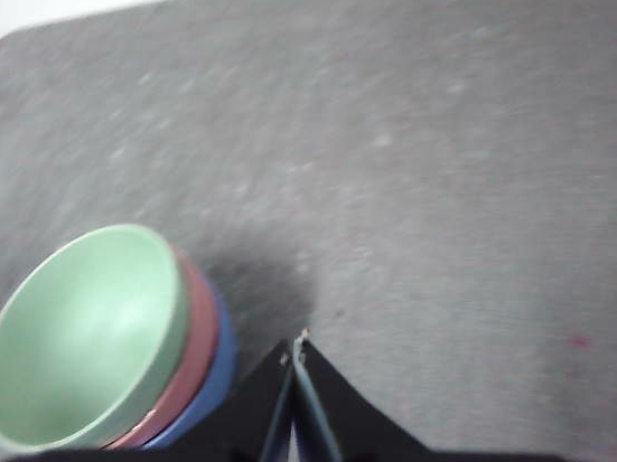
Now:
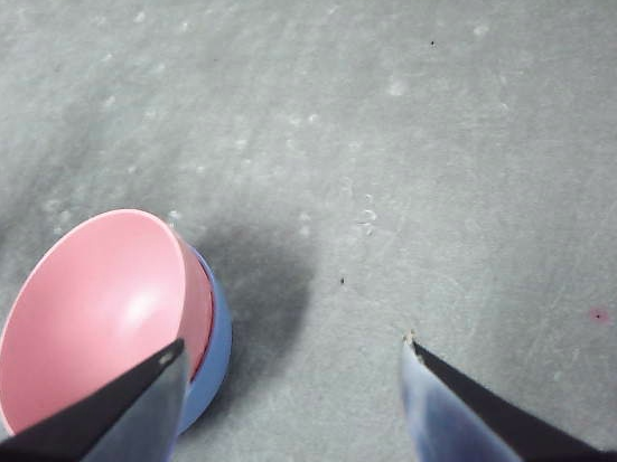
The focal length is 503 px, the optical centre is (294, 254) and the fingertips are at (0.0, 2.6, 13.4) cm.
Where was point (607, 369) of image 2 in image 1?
[590, 392]
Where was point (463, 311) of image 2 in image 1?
[453, 340]
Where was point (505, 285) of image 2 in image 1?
[491, 315]
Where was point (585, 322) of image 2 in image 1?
[567, 349]
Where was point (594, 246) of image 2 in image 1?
[572, 279]
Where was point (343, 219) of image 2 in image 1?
[338, 257]
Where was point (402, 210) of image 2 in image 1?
[393, 248]
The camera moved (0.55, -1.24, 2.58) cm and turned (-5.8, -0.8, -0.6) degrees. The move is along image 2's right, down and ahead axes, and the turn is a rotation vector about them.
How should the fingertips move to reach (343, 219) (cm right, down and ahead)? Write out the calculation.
Match in image 1: (338, 257)
Lens distortion: small
Corrected for the turn = (338, 257) rotated by (5.8, 0.8, 0.6) degrees = (346, 206)
Disparity in y = 206 - 219 = -13 px
Pixels from centre = 206 - 254 = -48 px
Depth = (focal length · move down - pixels from centre · move ahead) / disparity = (503 · (-1.24) - (-48) · 2.58) / (-13) = (-623.72 - (-123.84)) / (-13) = -499.88 / (-13) = 38.5 cm
Right of the camera = (x - centre x) · depth / focal length = (343 - 294) · 38.5 / 503 = 3.8 cm
Down from the camera = (y - centre y) · depth / focal length = (219 - 254) · 38.5 / 503 = -2.7 cm
From the fingertips = (right, down, depth) - fingertips = (3.8, -2.7, 38.5) - (0.0, 2.6, 13.4) = (3.8, -5.3, 25.1) cm
Between the fingers? no
